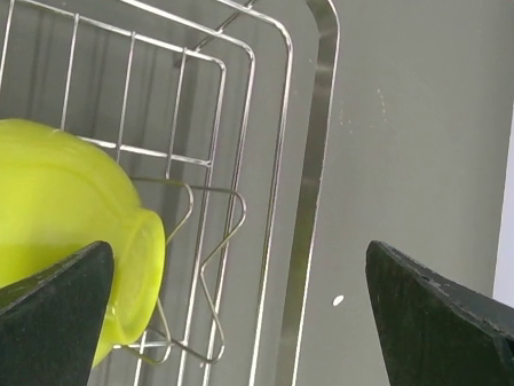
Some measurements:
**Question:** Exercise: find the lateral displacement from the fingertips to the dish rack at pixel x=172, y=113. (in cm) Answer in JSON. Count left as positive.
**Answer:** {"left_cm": 4.5}

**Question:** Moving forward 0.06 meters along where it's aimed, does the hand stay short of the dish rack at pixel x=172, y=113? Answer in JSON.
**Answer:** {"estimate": true}

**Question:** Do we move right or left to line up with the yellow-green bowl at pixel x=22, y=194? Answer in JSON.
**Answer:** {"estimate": "left"}

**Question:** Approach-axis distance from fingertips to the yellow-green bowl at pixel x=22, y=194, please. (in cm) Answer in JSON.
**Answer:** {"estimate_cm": 1.4}

